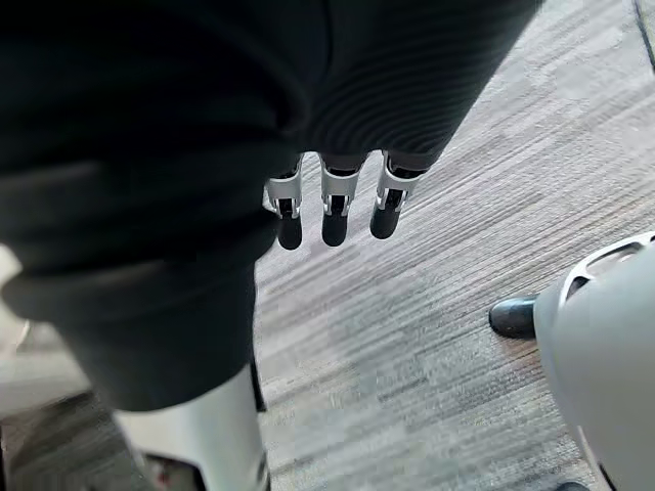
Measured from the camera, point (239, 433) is 69 mm away.
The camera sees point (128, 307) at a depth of 50 mm.
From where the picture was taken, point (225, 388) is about 65 mm away.
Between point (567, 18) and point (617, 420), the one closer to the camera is point (617, 420).
